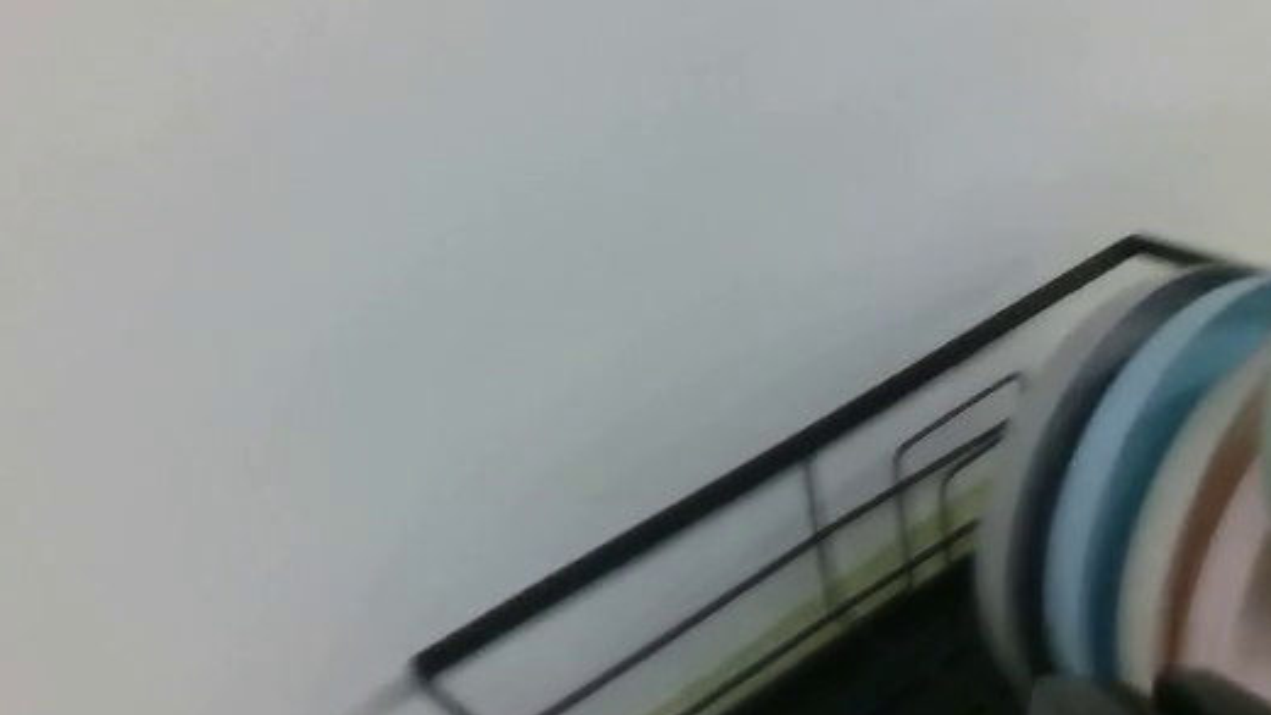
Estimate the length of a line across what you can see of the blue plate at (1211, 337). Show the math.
True size ≈ 14.2 cm
Edge pixels: (1052, 650), (1229, 283)
Apparent size = √((1229 − 1052)² + (650 − 283)²) = 407 px
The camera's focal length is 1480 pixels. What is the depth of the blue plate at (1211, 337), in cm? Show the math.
Distance = focal length × true size / apparent size = 1480 × 14.2 / 407 = 51.6 cm
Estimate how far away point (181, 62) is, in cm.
42.1
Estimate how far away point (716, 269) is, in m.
0.585
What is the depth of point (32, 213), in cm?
41.1
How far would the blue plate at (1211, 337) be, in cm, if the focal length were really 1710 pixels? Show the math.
Distance = focal length × true size / apparent size = 1710 × 14.2 / 407 = 59.7 cm
